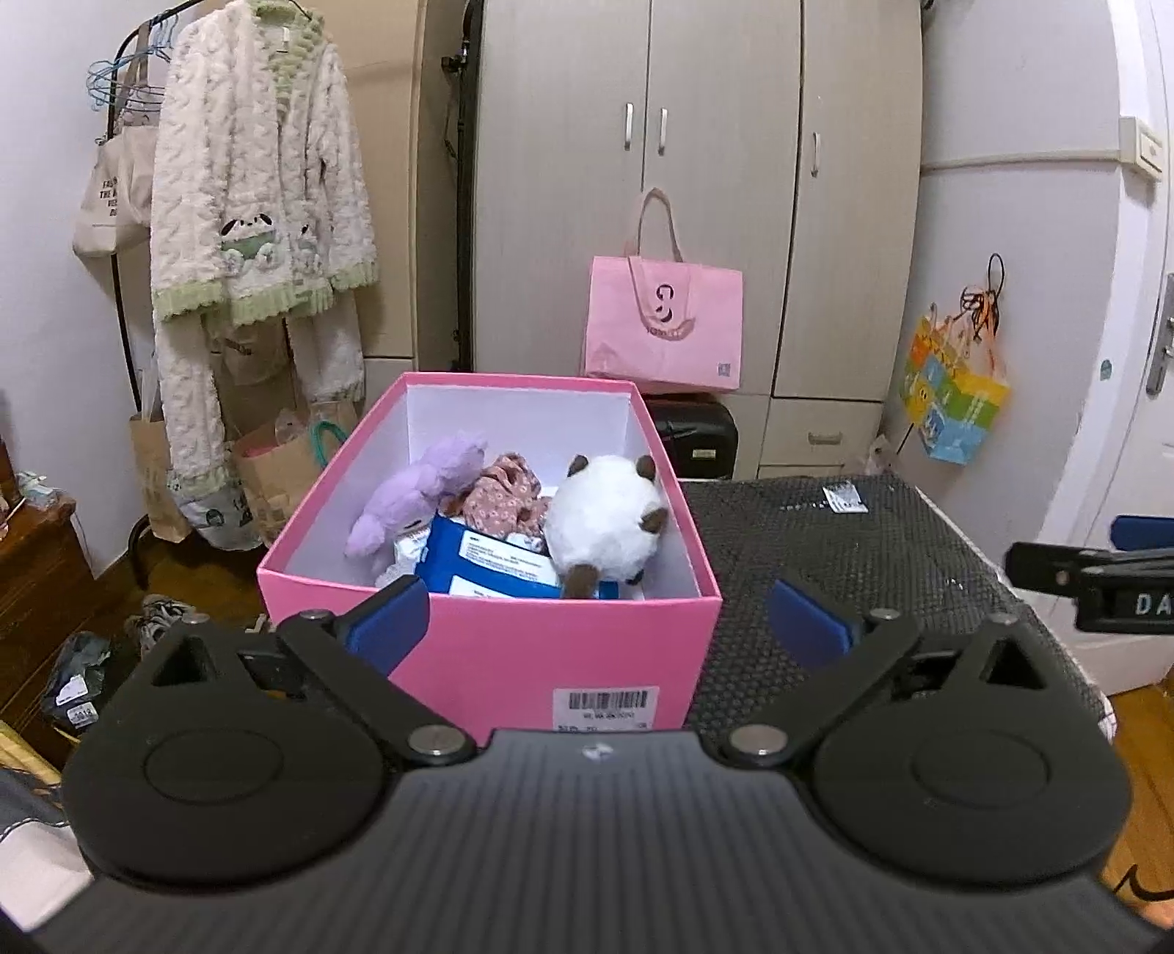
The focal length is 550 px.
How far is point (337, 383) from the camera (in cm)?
121.7
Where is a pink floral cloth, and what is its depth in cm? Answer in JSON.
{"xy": [507, 492], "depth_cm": 38.0}
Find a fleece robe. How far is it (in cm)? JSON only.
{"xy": [257, 183], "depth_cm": 74.6}
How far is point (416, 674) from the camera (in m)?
0.225
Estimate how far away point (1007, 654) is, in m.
0.070
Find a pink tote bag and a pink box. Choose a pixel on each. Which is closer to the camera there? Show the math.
Pink tote bag: pixel (665, 326), depth: about 106.9 cm
Pink box: pixel (514, 653), depth: about 22.0 cm
Compare the depths: 22.0 < 106.9
Answer: pink box
